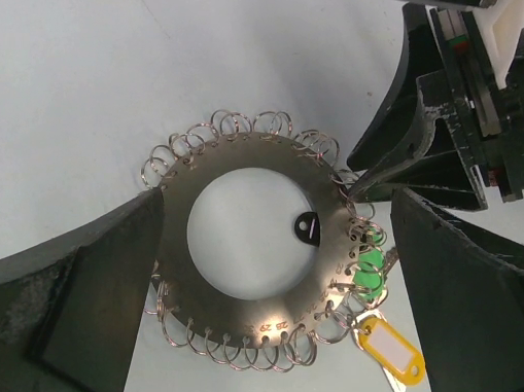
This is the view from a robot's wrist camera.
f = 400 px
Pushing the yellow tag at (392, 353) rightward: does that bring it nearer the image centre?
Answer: no
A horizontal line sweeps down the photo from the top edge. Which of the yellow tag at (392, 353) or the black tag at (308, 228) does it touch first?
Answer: the black tag
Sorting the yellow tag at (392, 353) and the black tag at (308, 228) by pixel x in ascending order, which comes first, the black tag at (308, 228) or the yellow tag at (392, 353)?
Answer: the black tag
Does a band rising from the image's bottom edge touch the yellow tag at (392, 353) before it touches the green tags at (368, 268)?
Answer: yes
